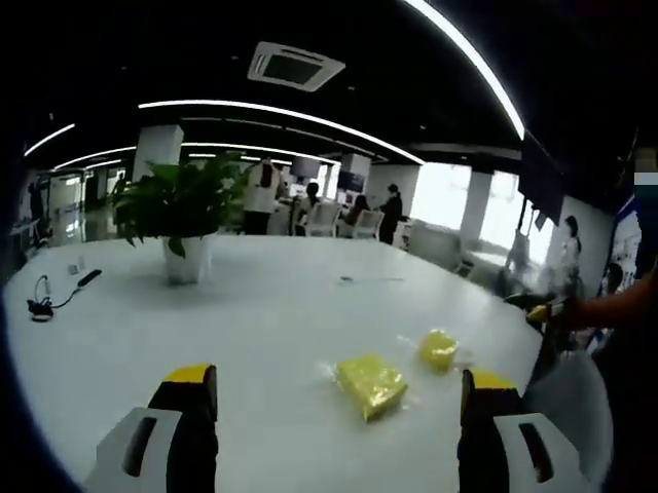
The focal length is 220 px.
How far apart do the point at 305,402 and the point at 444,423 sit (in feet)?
0.681

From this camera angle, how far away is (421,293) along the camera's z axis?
2.321ft

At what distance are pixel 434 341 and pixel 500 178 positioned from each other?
4858mm

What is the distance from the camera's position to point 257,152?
5.183m

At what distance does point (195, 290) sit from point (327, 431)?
16.78 inches

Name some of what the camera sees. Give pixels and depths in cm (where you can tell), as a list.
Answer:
- round block (440, 349): 35.2 cm
- potted plant (179, 220): 38.4 cm
- cable (41, 308)
- squarish block (370, 382): 25.9 cm

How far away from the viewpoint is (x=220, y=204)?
467mm

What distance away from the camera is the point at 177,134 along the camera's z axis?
10.609 feet

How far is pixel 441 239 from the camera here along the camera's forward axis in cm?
166.5

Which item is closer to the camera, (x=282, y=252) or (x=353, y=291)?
(x=353, y=291)

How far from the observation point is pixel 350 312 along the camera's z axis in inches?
19.97

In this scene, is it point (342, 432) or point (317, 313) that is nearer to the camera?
point (342, 432)

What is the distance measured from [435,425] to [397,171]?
641.7cm

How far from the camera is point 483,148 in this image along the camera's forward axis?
297.4 cm

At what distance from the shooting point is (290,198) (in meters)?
3.410

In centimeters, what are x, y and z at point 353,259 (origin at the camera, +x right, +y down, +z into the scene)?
(5.8, -2.8, 94.2)

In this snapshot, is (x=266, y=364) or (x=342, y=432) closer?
(x=342, y=432)

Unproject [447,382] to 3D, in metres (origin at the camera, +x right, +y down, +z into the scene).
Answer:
(0.195, 0.211, 0.317)
